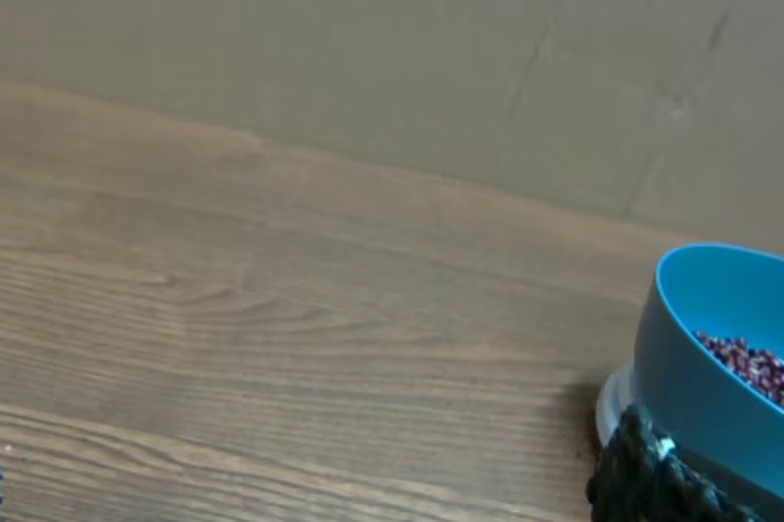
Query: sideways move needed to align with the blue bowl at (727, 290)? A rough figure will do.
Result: 10 inches right.
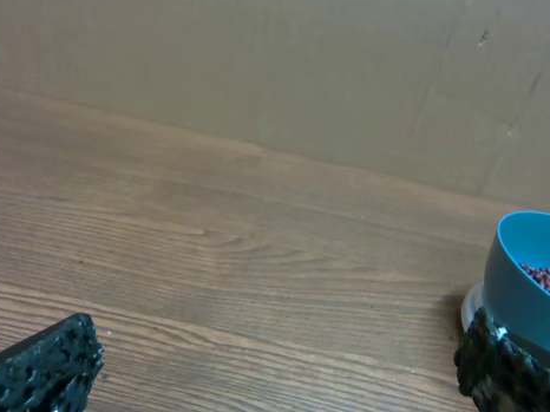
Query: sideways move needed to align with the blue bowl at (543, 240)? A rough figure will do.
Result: 10 inches right.
